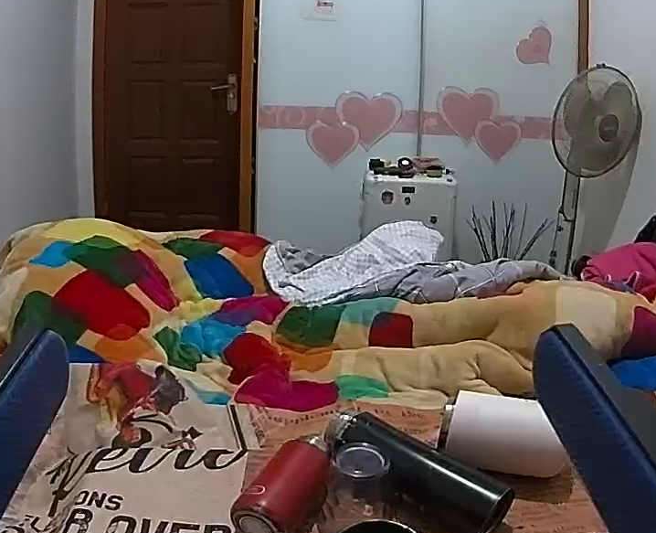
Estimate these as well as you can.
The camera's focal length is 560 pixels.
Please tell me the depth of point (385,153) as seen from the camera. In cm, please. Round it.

240

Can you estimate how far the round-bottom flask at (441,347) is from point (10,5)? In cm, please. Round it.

Not in frame.

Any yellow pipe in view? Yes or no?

No.

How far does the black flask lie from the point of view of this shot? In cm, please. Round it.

52

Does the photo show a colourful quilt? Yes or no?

Yes.

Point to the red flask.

(280,488)

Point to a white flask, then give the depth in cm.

(500,434), 55 centimetres

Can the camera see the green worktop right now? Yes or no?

No.

